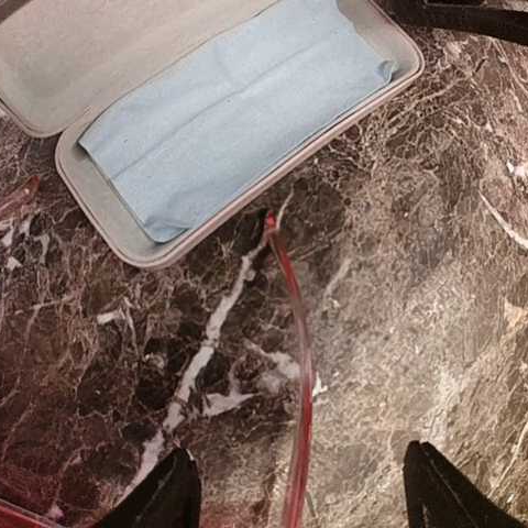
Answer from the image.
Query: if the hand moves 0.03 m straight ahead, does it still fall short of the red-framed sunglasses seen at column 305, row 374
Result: Yes
